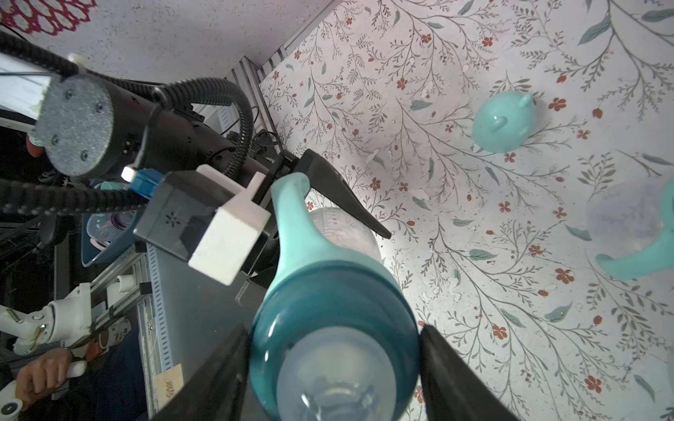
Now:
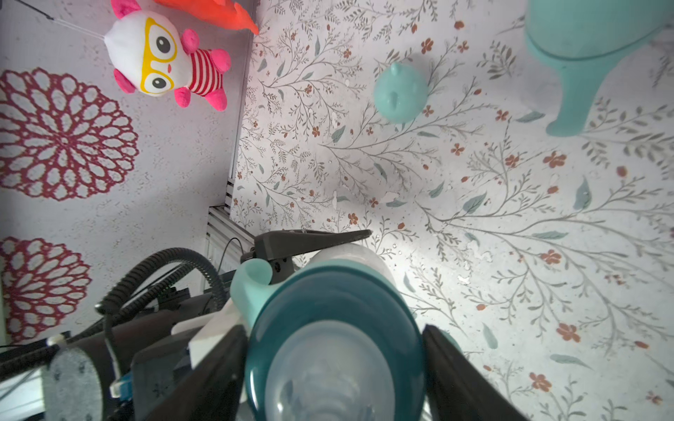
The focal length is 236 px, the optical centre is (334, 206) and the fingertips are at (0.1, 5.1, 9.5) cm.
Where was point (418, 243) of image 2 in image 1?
[413, 246]
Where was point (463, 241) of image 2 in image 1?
[449, 273]
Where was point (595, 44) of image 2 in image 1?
out of view
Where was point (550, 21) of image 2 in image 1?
out of view
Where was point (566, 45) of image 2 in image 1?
out of view
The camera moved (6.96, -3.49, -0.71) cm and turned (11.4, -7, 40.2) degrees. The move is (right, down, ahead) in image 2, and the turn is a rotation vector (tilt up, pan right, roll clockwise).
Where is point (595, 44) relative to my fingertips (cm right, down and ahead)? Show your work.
Same point in image 1: out of view, so can't triangulate
Depth by eye ~ 12.9 cm
Right of the camera ~ 14.4 cm
Down from the camera ~ -8.3 cm
From the fingertips = (right, down, depth) - fingertips = (14.4, -8.3, 12.9) - (0.1, 5.1, 9.5) = (14.3, -13.4, 3.4) cm
Would the fingertips close on that exact spot? no
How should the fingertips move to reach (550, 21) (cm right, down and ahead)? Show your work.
Same point in image 1: out of view, so can't triangulate
Depth by eye ~ 13.3 cm
Right of the camera ~ 12.2 cm
Down from the camera ~ -9.7 cm
From the fingertips = (right, down, depth) - fingertips = (12.2, -9.7, 13.3) - (0.1, 5.1, 9.5) = (12.1, -14.8, 3.8) cm
Would the fingertips close on that exact spot? no
